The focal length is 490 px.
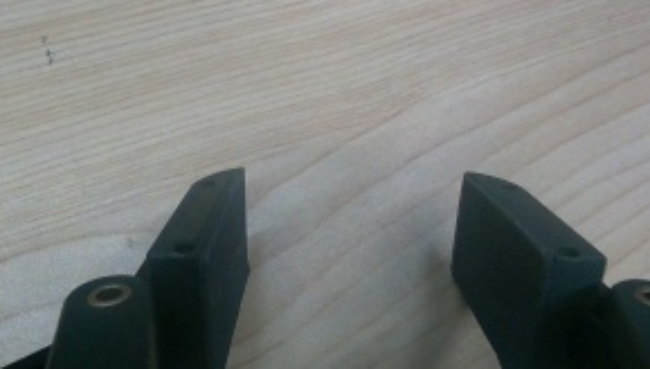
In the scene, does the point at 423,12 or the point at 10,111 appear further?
the point at 423,12

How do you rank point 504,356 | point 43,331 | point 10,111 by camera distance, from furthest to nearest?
point 10,111, point 43,331, point 504,356

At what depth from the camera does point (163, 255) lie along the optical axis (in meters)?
0.068

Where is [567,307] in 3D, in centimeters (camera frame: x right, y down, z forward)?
(3.4, 1.7, 6.9)

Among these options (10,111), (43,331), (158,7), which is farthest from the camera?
(158,7)

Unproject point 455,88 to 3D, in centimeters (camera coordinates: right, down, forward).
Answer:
(3.6, -2.6, 13.7)

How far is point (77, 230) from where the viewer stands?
111mm

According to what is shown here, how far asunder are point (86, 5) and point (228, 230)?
107 mm

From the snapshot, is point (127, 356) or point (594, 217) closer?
point (127, 356)

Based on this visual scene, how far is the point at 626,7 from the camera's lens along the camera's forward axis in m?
0.157

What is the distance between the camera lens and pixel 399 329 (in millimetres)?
103

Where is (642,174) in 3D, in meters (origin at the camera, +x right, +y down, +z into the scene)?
(0.080, -0.003, 0.125)

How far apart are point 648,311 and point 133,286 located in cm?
6.8

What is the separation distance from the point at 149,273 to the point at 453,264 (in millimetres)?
68

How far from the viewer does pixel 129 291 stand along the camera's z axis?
66 mm

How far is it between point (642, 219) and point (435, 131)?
0.053 metres

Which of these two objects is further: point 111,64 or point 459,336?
point 111,64

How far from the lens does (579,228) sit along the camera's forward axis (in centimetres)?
11.7

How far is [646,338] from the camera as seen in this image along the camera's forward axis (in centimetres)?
5.8

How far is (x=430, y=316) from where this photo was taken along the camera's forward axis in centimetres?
10.5

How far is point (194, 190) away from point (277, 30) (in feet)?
0.245

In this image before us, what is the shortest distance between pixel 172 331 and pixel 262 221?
1.82 inches

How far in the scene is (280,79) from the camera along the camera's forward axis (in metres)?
0.136
